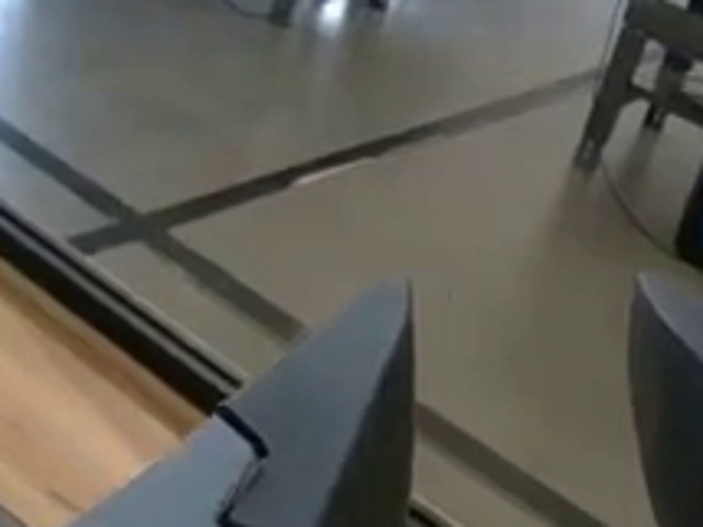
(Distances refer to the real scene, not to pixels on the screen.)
distance the point at <210, 302> to the point at <531, 135> = 1.5 m
depth excess of the point at <518, 86> over the point at <14, 103> = 1.0 m
nearer of the point at <210, 302> and the point at <299, 162> = the point at <210, 302>
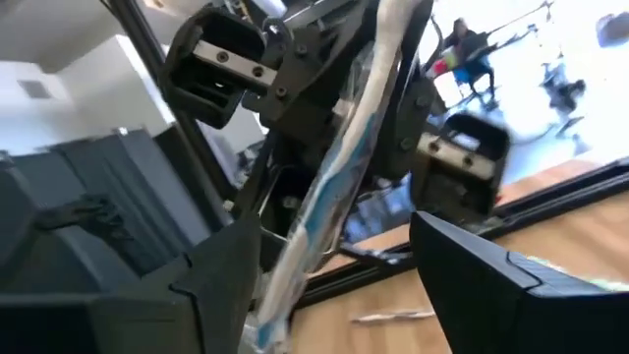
distance the point at <28, 50> to the point at <573, 181> = 3.9 m
depth excess of the point at <573, 181> over the point at <250, 194> = 0.4 m
nearer of the point at <491, 331> and the point at <28, 50> = the point at <491, 331>
